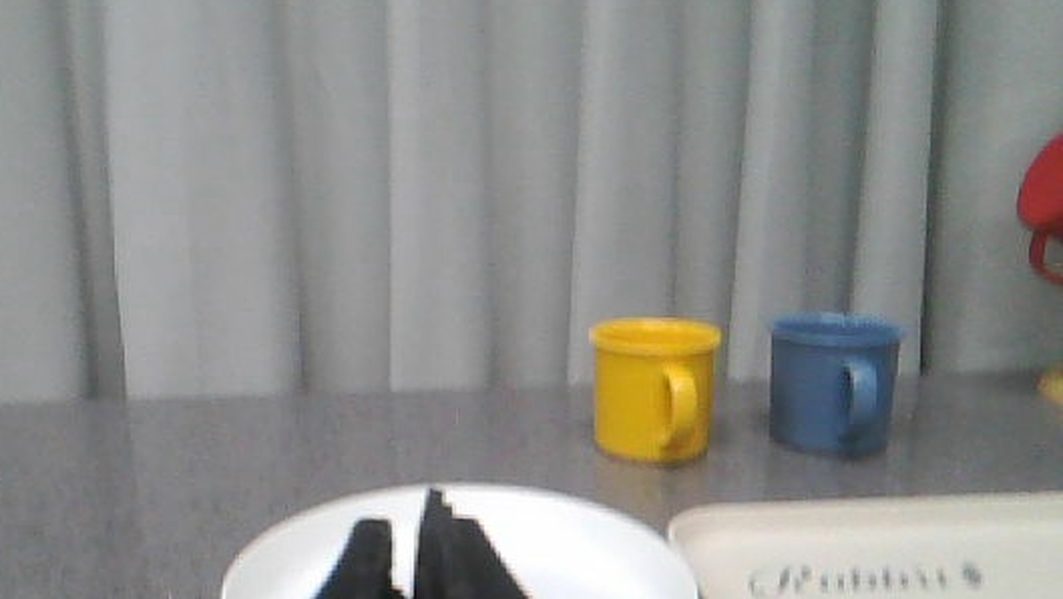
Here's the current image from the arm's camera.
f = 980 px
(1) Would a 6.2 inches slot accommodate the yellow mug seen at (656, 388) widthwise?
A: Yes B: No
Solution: A
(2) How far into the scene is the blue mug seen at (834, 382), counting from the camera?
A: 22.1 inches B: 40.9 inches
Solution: A
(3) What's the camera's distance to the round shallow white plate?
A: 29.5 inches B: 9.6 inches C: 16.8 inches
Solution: C
